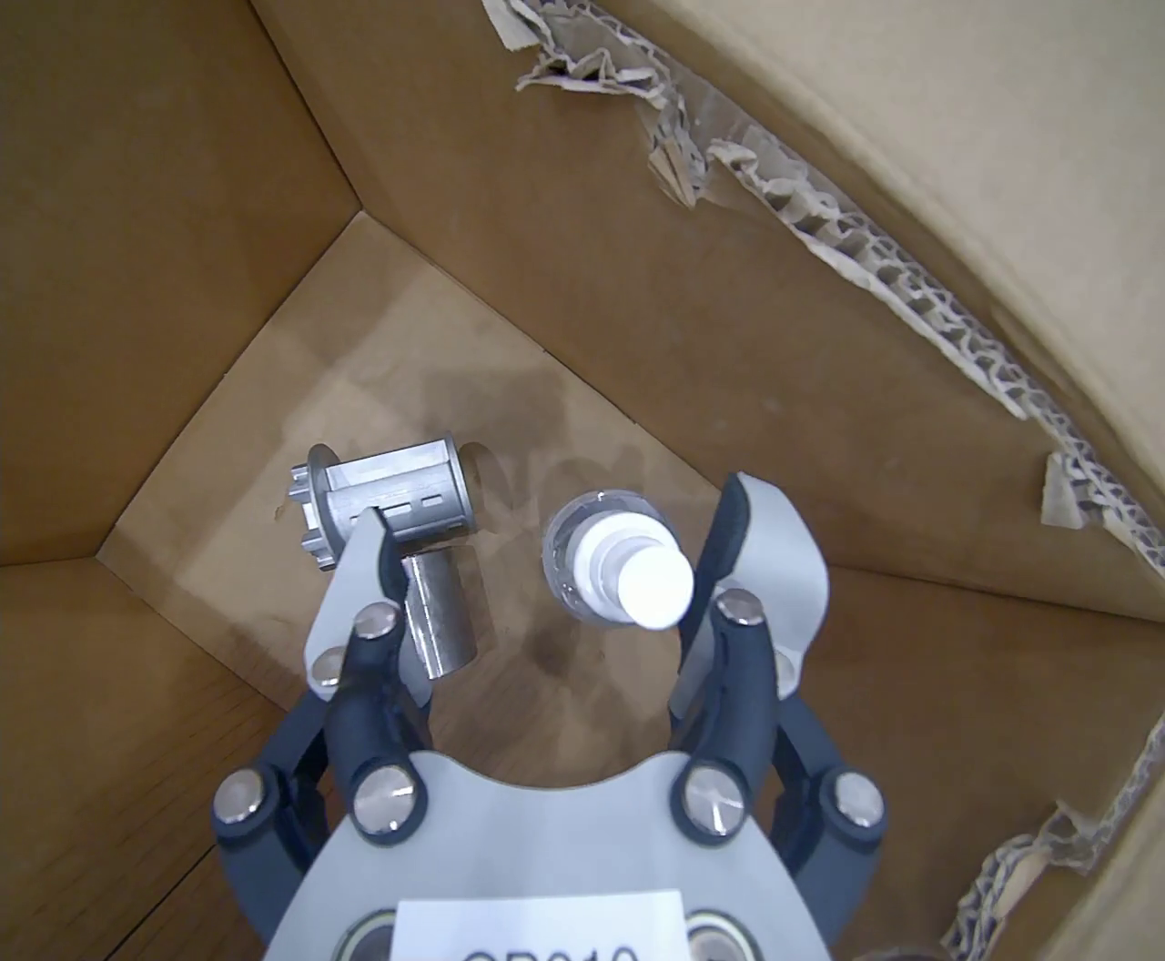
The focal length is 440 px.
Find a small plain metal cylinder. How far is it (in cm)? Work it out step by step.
Pixel: (440, 613)
Endpoints: (423, 554), (452, 672)
Apparent size = √((452 - 423)² + (672 - 554)²) = 122 px
Actual size ≈ 4.9 cm
Depth = focal length × actual size / apparent size = 440 × 4.9 / 122 = 17.7 cm
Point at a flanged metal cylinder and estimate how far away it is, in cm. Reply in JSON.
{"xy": [390, 495], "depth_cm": 17.0}
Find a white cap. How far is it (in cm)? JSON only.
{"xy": [635, 571], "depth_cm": 8.6}
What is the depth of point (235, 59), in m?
0.124
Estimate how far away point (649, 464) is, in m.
0.220
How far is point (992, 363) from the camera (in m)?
0.073
